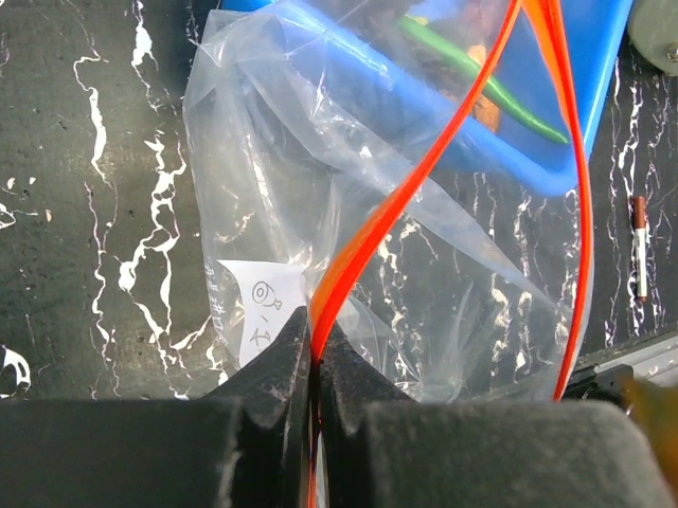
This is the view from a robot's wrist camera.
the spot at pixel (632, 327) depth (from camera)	64 cm
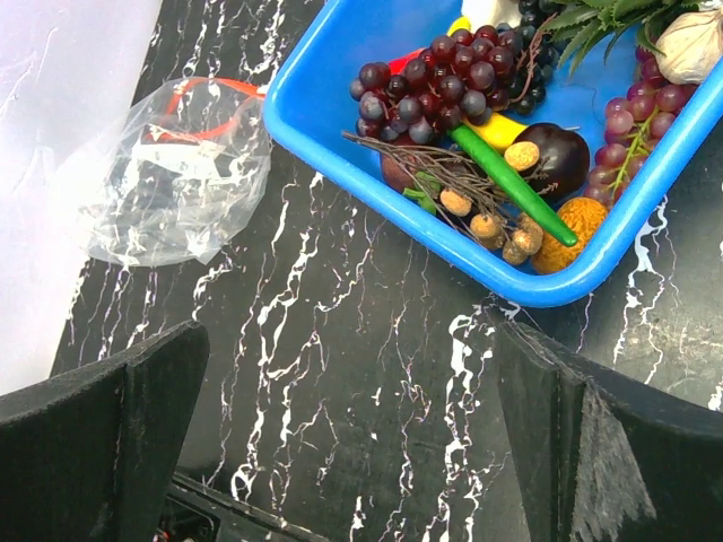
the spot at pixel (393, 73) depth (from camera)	42 cm
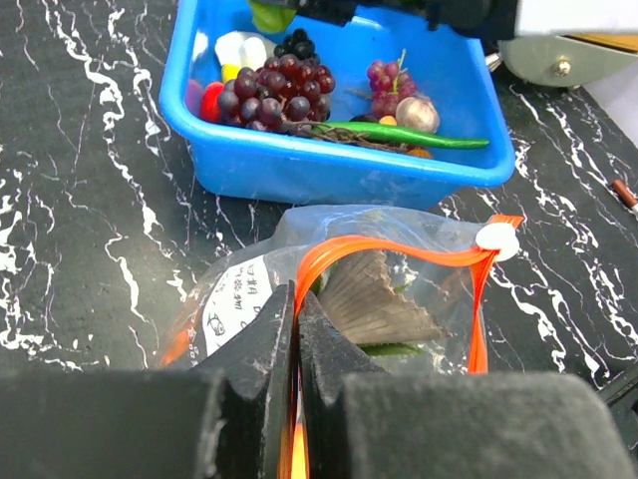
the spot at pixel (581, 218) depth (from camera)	58 cm
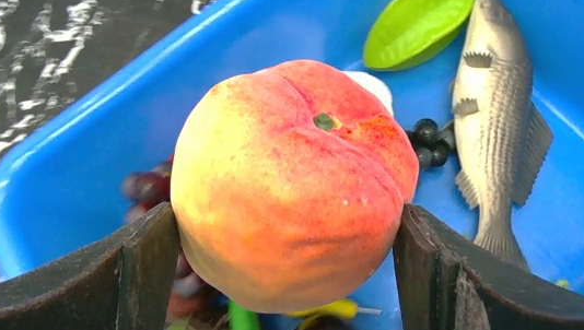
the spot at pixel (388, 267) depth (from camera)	34 cm
